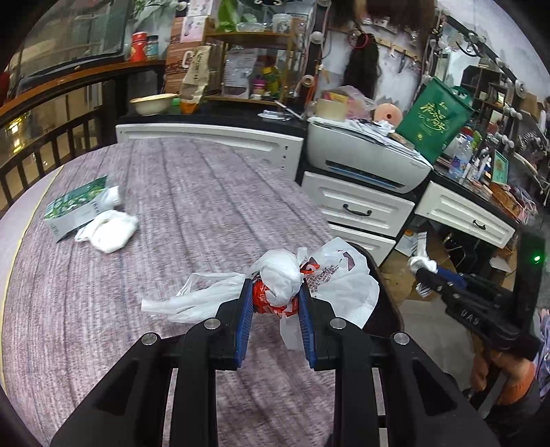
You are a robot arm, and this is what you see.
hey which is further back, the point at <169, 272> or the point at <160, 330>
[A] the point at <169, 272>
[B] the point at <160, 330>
A
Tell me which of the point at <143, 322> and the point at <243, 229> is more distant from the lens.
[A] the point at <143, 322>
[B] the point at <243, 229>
B
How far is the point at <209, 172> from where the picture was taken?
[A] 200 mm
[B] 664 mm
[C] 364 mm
C
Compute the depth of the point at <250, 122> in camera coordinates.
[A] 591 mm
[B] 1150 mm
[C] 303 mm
A
